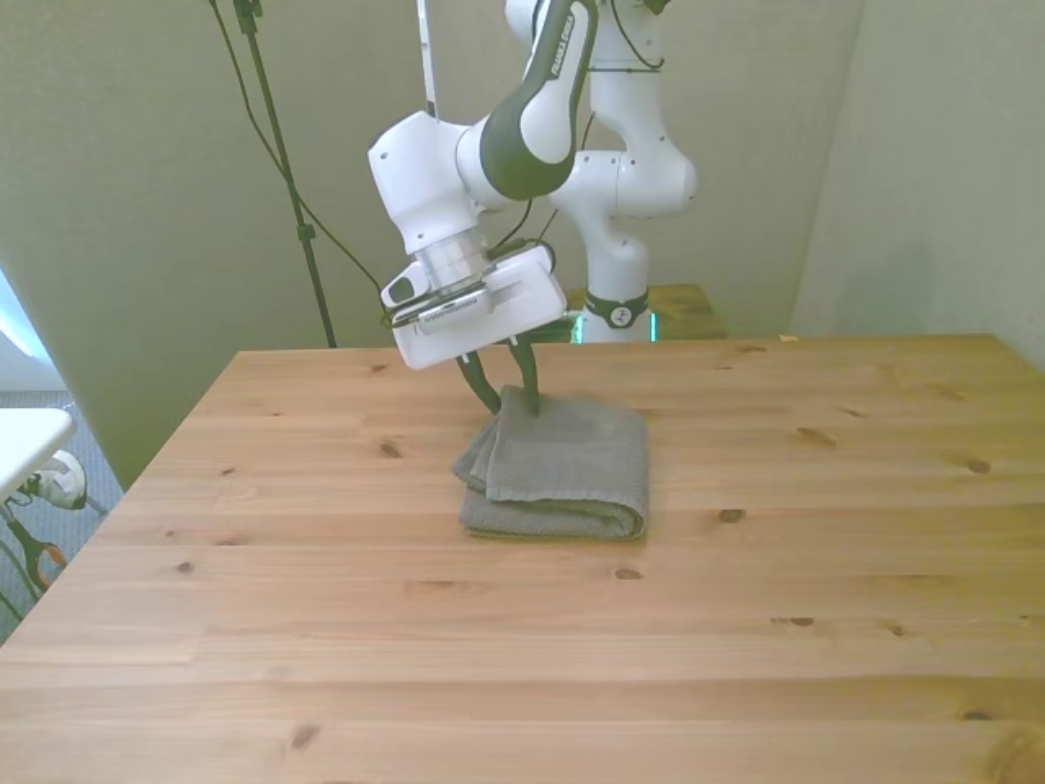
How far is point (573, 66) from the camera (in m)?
0.67
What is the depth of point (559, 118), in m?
0.64
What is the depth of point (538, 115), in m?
0.62
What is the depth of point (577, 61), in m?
0.67
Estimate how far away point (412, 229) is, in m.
0.67
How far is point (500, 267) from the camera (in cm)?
69.4
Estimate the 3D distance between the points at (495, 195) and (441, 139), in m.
0.08
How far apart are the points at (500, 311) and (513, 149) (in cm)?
17.1
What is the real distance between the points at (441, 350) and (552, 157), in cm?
24.4
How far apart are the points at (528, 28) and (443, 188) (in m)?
0.23
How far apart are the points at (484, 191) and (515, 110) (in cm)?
9.4
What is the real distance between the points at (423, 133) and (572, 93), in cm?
15.7
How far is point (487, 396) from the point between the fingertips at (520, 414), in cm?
4.6
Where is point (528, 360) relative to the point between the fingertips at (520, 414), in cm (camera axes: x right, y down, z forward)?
0.9, -6.3, -3.8
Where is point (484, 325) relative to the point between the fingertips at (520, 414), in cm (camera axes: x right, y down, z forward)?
-4.0, -10.0, -5.1
